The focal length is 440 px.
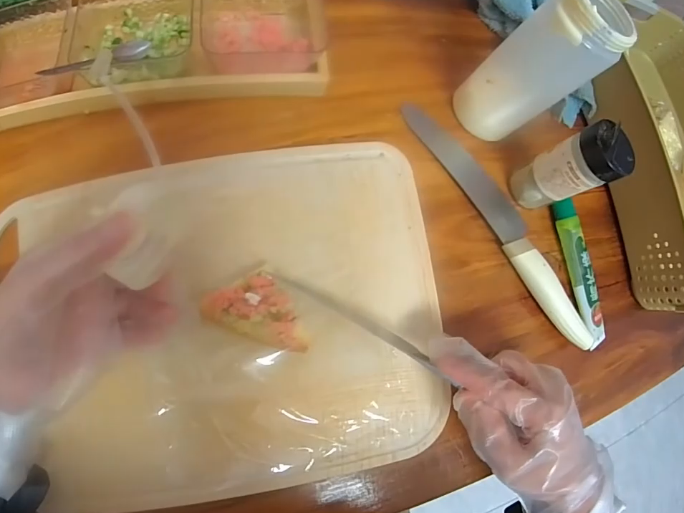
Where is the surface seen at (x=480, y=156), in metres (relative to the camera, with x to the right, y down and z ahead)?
(0.122, -0.091, 0.370)

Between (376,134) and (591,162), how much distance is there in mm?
167

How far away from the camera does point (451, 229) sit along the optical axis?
345 millimetres

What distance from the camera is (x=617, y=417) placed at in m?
1.272

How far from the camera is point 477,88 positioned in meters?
0.324

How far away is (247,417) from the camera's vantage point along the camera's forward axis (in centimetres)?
27.8

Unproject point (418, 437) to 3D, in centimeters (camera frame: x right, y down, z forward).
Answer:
(5.9, 13.2, 30.6)

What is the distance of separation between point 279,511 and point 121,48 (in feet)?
1.237

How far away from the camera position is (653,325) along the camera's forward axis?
1.308 feet

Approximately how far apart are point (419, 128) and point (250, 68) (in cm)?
14.5

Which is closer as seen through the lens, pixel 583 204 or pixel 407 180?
pixel 407 180

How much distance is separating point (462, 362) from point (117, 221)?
216mm

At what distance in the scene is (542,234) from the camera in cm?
37.3

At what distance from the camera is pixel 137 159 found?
0.969 feet

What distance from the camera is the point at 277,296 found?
28.1cm

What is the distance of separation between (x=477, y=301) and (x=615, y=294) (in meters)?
0.178

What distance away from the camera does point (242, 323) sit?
272 millimetres

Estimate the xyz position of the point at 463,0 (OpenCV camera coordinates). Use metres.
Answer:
(0.133, -0.275, 0.398)

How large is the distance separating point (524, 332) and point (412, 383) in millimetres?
117
